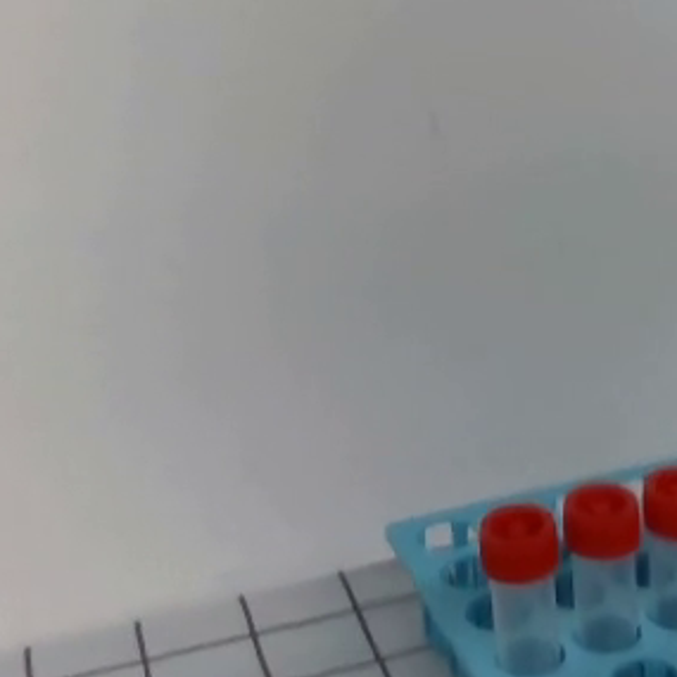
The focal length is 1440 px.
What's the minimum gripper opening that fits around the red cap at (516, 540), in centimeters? It measures about 2.9 cm.
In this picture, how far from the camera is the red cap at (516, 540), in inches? I'd say 21.4 in.
